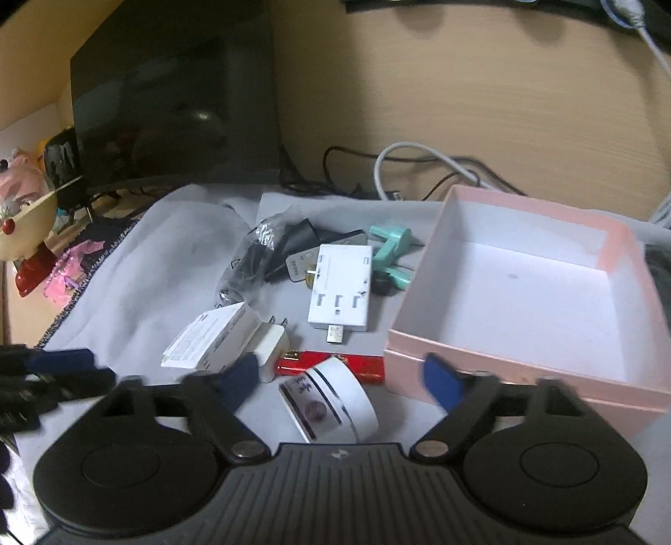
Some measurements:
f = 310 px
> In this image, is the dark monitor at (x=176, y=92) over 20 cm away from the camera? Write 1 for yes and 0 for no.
1
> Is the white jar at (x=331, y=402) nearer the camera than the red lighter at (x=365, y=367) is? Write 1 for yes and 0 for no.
1
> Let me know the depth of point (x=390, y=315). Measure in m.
approx. 0.274 m
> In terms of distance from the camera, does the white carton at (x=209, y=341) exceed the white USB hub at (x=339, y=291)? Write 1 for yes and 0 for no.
0
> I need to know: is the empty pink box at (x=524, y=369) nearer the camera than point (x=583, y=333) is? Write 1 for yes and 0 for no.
1
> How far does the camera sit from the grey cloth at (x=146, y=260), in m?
approx. 0.332 m
